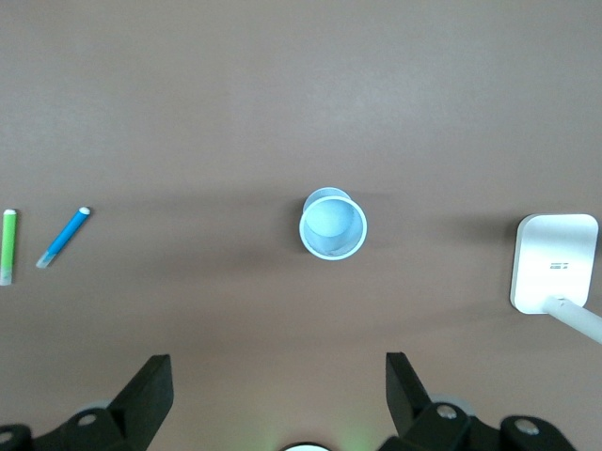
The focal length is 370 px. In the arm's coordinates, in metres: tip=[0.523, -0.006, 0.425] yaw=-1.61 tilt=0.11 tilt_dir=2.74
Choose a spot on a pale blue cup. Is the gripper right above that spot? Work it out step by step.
Pale blue cup: pixel (333, 225)
Going straight down, the gripper lands at: (302, 217)
Offset right in the picture ≈ 0.047 m
Offset up in the picture ≈ -0.029 m
Picture right, in the arm's axes = (cos(yaw), sin(yaw)) = (cos(-1.61), sin(-1.61)) = (-0.039, -0.999)
Picture up, in the arm's axes = (-sin(yaw), cos(yaw)) = (0.999, -0.039)
Move = offset right · picture right + offset up · picture up = 0.047 · (-0.039, -0.999) + (-0.029) · (0.999, -0.039) = (-0.031, -0.046) m
Goal = tip + move = (0.523, -0.006) + (-0.031, -0.046) = (0.492, -0.052) m
Length of the move = √((-0.031)² + (-0.046)²) = 0.055 m
Lined up (within 0.02 m)? 0.055 ≥ 0.02, so no
